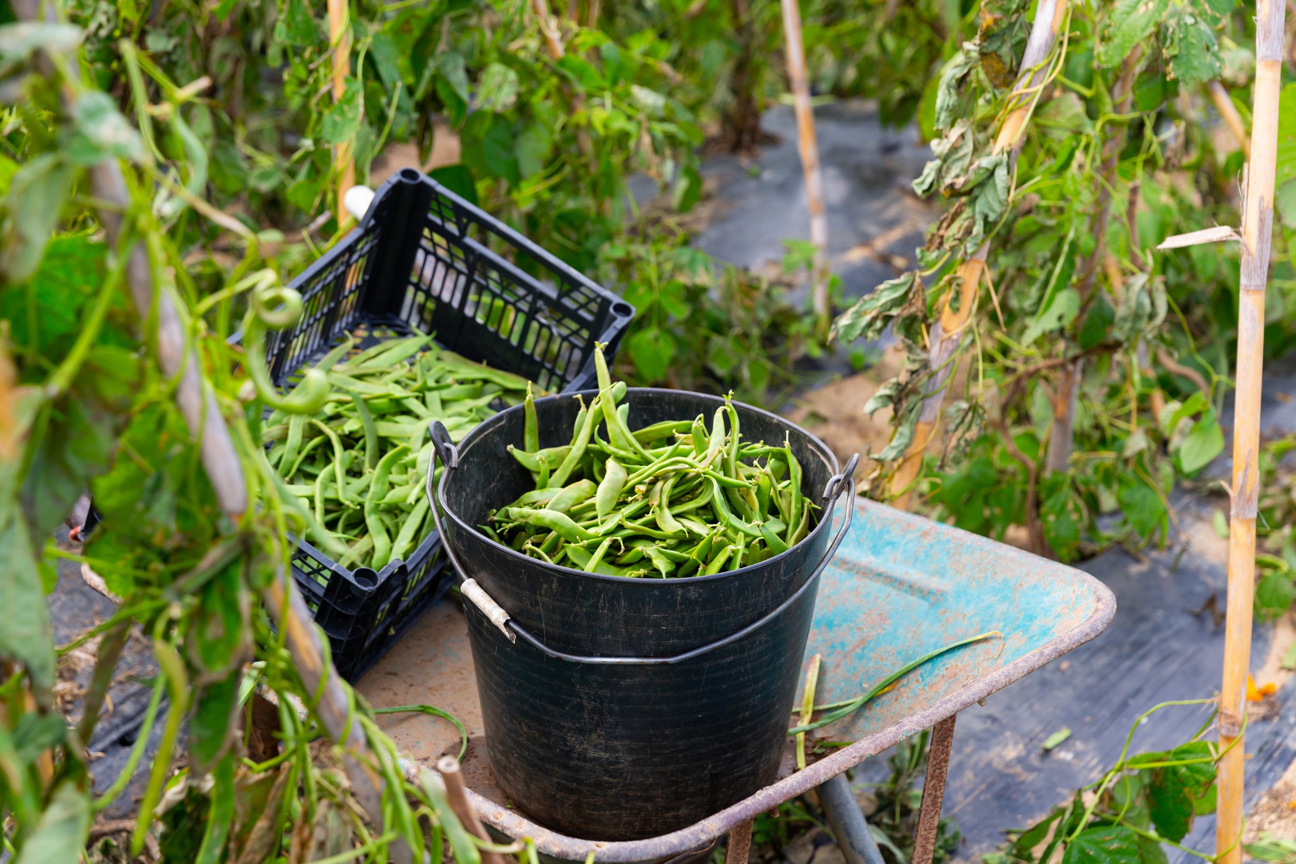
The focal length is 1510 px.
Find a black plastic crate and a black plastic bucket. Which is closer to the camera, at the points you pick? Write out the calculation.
Black plastic crate: pixel (468, 320), depth ≈ 154.4 cm
Black plastic bucket: pixel (631, 645), depth ≈ 105.0 cm
Compare the depths: 105.0 < 154.4
Closer to the camera: black plastic bucket
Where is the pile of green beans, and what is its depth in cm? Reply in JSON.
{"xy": [652, 494], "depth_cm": 114.1}
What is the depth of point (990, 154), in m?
1.374
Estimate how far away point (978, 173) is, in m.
1.358
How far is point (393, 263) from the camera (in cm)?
155.4
